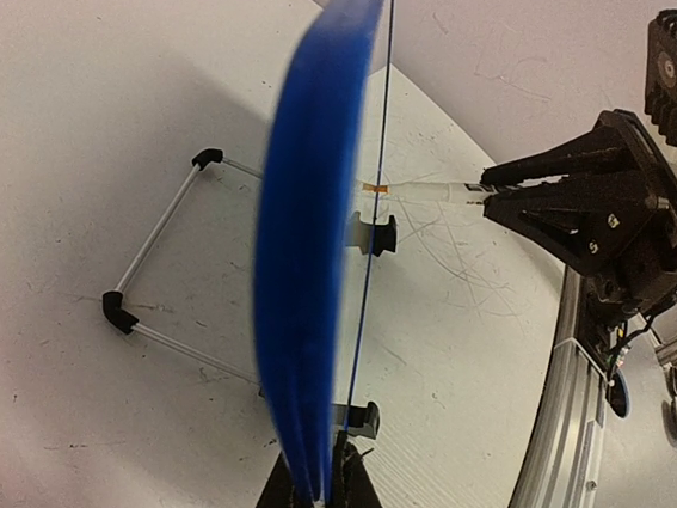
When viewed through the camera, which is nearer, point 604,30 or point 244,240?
point 244,240

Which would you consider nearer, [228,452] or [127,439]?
[127,439]

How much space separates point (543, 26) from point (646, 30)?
0.586 ft

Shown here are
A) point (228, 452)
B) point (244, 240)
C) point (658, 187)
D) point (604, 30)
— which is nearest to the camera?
point (658, 187)

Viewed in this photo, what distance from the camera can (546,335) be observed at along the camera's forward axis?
42.9 centimetres

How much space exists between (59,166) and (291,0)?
57.1 cm

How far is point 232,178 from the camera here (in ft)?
1.00

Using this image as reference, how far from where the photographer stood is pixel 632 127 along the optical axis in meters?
0.17

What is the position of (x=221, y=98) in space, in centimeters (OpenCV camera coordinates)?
(-11.0, -14.7, 35.6)

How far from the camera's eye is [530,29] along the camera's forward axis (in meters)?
0.56

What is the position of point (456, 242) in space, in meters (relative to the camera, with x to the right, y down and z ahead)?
(0.128, -0.013, 0.427)

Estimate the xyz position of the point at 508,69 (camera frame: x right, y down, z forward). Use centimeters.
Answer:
(29.3, -31.3, 60.8)

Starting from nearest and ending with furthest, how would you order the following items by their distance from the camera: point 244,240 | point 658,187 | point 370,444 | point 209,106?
1. point 658,187
2. point 370,444
3. point 244,240
4. point 209,106

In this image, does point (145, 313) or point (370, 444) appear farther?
point (370, 444)

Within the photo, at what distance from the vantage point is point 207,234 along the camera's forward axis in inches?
10.43

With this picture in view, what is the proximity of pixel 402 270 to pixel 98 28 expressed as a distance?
394 mm

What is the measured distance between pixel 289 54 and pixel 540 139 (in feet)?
1.43

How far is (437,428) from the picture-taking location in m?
0.28

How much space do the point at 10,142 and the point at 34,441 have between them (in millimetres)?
201

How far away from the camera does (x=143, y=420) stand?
0.18 metres

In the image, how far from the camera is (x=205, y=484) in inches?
6.95

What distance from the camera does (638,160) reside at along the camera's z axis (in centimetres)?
15.9

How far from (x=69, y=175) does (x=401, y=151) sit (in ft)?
1.20
